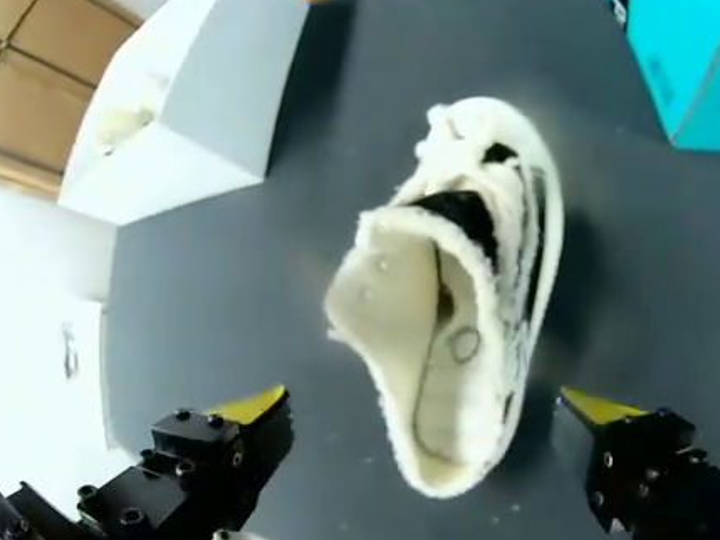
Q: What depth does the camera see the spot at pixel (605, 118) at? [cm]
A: It's about 20.9 centimeters away.
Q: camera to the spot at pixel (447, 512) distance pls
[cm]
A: Close to 21.9 centimeters.
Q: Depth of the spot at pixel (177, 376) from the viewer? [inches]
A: Its depth is about 15.5 inches.
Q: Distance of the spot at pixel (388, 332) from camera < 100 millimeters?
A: no
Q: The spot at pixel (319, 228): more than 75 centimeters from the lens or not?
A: no
